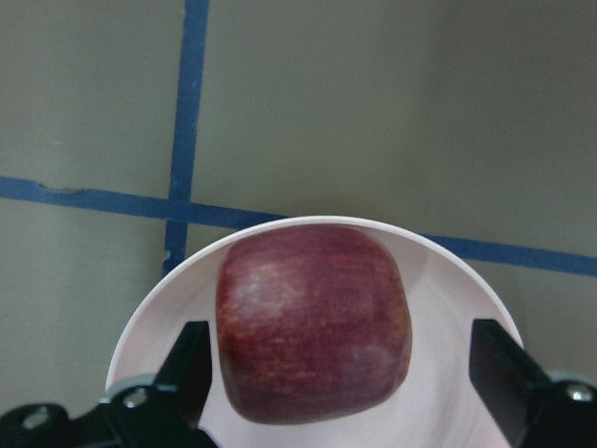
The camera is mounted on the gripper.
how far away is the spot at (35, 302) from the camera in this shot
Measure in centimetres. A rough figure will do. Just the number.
22

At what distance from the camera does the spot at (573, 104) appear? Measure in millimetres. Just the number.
202

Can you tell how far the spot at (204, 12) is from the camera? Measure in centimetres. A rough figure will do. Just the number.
19

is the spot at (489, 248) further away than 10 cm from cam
yes

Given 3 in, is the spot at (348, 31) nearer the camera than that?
no

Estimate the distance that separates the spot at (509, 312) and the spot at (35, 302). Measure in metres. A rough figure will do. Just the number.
0.23

